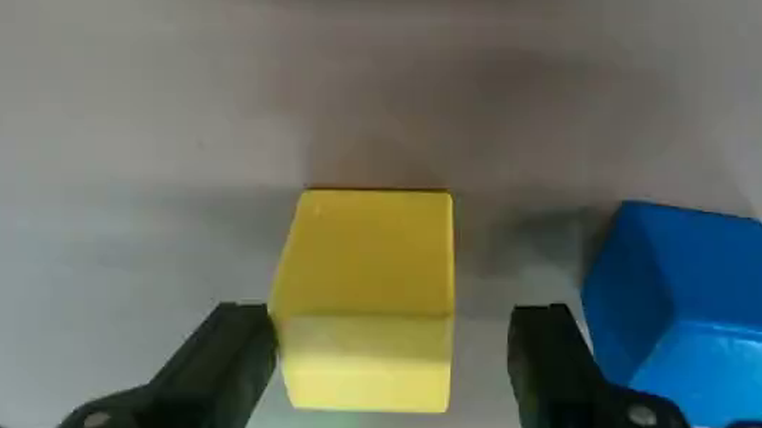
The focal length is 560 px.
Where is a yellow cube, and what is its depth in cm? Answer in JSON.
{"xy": [362, 302], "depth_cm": 13.9}
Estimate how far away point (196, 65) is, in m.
0.155
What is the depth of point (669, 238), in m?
0.167
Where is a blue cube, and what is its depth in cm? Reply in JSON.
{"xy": [705, 319], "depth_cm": 14.3}
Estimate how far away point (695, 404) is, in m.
0.160
